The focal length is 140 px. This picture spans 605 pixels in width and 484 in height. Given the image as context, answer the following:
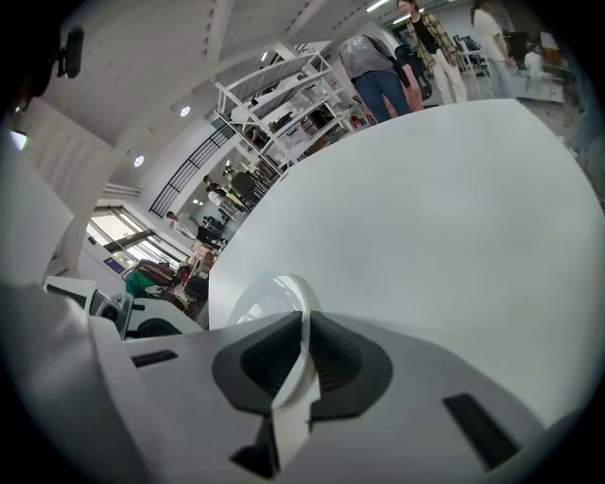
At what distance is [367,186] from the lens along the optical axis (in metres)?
0.192

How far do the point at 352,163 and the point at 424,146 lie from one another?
140 millimetres

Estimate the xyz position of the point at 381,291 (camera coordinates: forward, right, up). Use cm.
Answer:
(10.5, 6.2, -4.1)

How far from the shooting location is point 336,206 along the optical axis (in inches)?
8.53

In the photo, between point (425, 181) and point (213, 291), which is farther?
point (213, 291)

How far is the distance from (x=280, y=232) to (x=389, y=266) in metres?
0.230

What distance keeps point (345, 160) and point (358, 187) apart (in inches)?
5.18

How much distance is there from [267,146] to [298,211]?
2064 millimetres

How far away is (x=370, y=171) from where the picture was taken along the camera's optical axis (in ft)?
0.677

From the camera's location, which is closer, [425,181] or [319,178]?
[425,181]

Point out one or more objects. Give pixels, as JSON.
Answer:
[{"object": "plate", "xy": [269, 301]}]

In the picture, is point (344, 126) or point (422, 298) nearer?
point (422, 298)

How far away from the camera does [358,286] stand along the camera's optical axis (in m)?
0.121

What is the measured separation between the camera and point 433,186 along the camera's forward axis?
11.7 cm

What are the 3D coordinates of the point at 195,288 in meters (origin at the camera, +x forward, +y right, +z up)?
(1.946, -1.822, -0.775)

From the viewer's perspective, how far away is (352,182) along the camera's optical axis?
22.3cm

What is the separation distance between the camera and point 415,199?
12.6 centimetres

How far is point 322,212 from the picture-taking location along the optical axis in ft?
0.762
